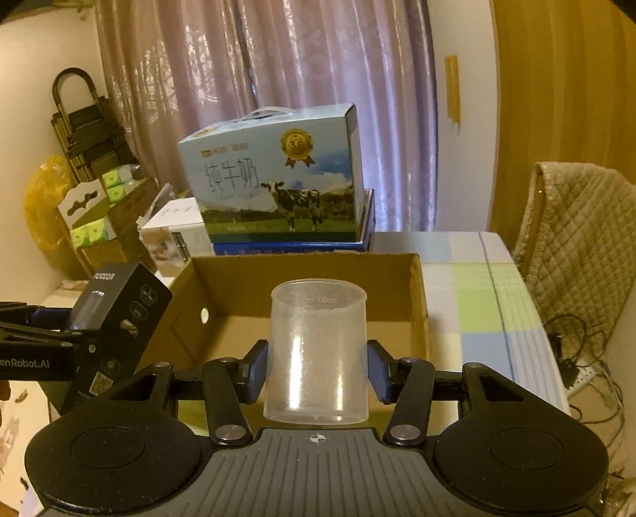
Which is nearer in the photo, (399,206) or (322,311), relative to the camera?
(322,311)

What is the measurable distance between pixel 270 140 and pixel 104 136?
179.2 cm

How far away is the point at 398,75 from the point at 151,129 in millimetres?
1421

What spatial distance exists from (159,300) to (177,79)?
5.325ft

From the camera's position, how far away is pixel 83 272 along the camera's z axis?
3.991 feet

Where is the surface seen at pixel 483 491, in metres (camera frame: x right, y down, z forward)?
(0.029, 0.038, 0.036)

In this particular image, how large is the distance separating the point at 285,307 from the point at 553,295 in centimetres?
70.6

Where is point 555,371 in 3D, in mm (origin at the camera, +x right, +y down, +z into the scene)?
(342, 138, 309)

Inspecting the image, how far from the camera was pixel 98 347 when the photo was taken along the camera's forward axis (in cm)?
15.0

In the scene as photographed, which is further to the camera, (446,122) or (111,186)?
(111,186)

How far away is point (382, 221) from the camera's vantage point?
1535 millimetres

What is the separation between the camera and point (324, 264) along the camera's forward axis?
394mm

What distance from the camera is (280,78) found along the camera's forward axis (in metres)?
1.187

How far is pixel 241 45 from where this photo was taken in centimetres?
106.2

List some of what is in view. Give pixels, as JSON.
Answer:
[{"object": "clear plastic measuring cup", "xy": [316, 350]}, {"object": "cardboard box", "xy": [417, 302]}, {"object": "padded chair", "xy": [576, 239]}]

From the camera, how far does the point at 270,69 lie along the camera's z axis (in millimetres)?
1153

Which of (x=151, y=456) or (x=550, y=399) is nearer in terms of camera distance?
(x=151, y=456)

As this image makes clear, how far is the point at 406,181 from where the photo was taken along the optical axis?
4.464 feet
